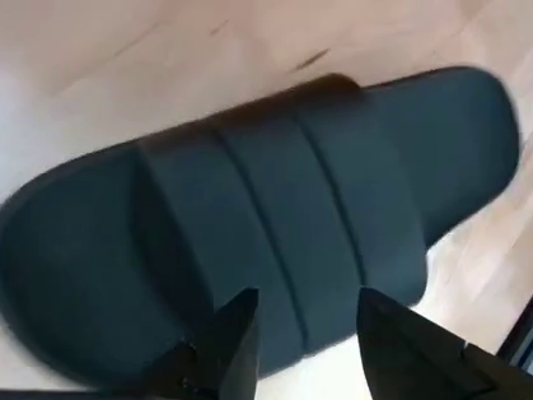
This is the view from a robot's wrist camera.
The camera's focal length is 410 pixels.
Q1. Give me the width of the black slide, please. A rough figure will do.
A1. around 9 cm

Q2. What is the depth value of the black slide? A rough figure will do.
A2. around 13 cm

